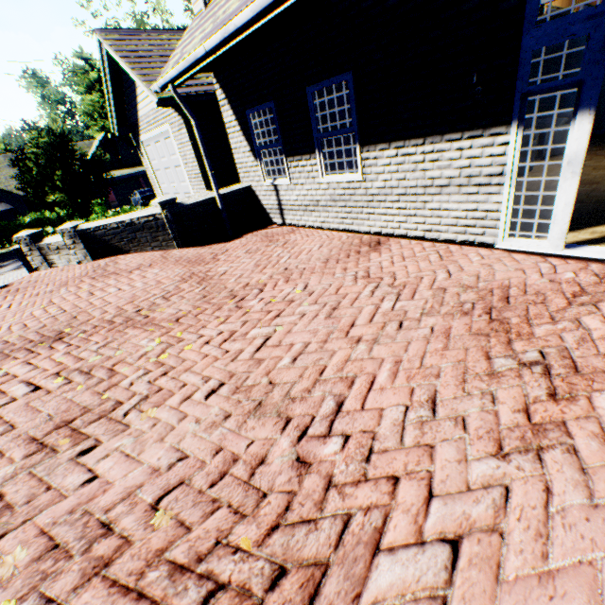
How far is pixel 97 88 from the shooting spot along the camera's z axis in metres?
54.0

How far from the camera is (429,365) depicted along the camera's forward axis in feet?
8.58

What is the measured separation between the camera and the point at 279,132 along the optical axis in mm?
6297

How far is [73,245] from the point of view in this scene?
23.0 feet

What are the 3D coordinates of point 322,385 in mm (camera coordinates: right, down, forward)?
(176, 717, 2621)

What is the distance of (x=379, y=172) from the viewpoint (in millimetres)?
5098

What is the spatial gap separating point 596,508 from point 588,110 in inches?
143

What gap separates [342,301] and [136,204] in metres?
34.1

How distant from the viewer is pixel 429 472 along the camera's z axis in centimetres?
184

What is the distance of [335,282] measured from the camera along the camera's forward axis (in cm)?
434

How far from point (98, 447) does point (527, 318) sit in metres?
3.96

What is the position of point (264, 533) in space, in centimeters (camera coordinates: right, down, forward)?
(-22, 130, 170)

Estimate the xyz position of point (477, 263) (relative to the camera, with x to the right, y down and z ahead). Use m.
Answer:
(2.39, -0.53, 4.12)

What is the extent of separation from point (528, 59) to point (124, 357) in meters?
5.48

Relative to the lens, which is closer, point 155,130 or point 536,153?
point 536,153

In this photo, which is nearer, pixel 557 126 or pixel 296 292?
pixel 296 292

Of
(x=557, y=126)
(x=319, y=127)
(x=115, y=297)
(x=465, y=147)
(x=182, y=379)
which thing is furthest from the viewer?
(x=557, y=126)

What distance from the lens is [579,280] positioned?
3357 mm

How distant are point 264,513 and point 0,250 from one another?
32.8 metres

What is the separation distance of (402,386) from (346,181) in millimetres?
4368

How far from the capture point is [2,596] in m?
1.62

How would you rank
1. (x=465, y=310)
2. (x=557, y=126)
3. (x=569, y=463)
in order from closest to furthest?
(x=569, y=463), (x=465, y=310), (x=557, y=126)
